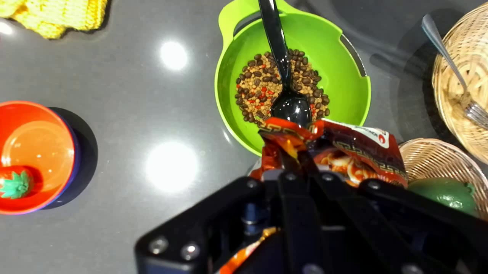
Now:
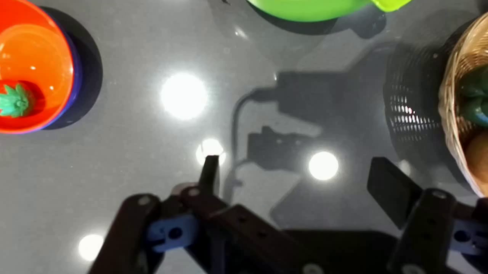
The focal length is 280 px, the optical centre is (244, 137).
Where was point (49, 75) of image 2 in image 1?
[51, 161]
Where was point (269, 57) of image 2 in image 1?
[238, 161]
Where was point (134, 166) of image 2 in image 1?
[109, 248]
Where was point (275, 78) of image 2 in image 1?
hidden
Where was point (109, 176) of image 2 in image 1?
[84, 257]
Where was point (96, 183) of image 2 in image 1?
[70, 263]
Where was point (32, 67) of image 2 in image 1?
[38, 155]
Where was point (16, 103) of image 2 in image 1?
[17, 187]
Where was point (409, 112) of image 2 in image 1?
hidden
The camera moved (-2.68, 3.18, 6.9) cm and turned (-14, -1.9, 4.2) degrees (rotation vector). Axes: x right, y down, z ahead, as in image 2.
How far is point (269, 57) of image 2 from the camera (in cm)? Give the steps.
Same point in image 1: (238, 161)
Lens distortion: small
Corrected for the turn = (238, 161) rotated by (14, 1.9, -4.2) degrees = (247, 92)
Shift in y = 92 - 57 = 35 px
Pixels from centre = 92 - 137 = -45 px
Depth = (focal length · move down - pixels from centre · move ahead) / shift = (280 · 3.18 - (-45) · 6.9) / 35 = (890.4 - (-310.5)) / 35 = 1200.9 / 35 = 34.3 cm
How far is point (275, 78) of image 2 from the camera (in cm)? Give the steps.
Same point in image 1: hidden, so can't triangulate
Depth ≈ 33.9 cm
